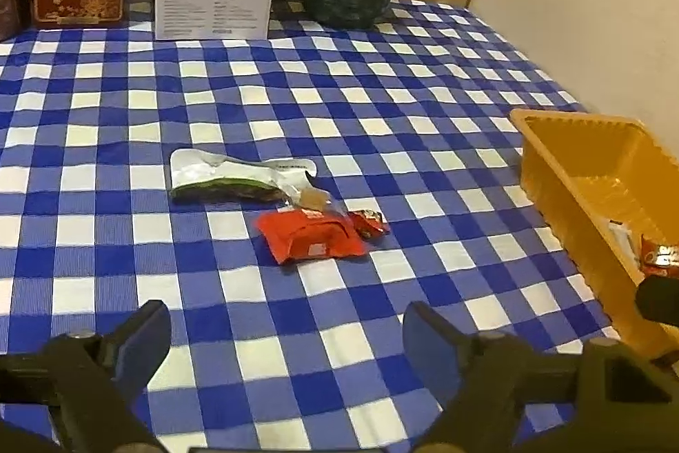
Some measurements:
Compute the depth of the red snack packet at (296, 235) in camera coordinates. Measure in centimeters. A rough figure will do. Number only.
34

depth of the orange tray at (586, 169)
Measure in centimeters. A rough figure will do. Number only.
48

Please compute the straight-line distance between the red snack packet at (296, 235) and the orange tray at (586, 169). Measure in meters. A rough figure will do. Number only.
0.35

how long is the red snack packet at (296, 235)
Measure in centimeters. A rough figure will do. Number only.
6

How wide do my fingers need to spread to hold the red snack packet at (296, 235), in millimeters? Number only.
32

